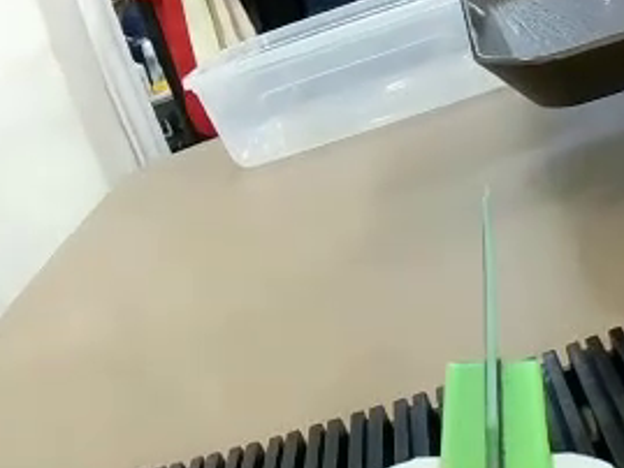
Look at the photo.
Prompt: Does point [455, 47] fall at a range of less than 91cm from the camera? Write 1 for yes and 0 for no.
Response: 1

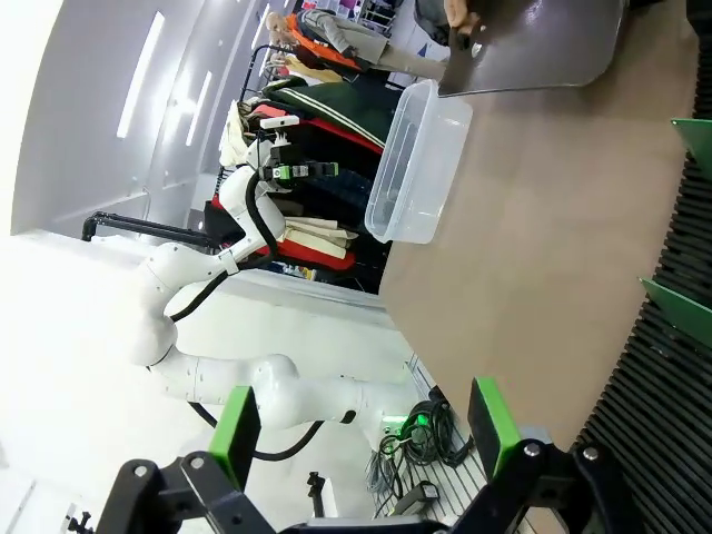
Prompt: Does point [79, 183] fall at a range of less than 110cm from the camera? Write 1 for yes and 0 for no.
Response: 0

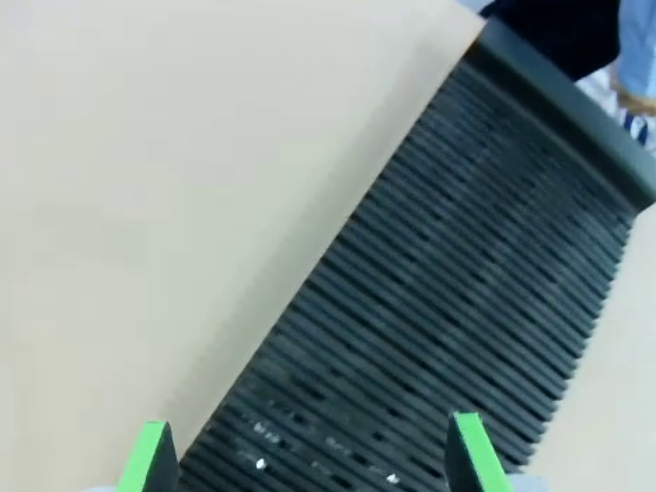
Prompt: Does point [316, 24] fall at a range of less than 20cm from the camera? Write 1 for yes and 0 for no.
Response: 0

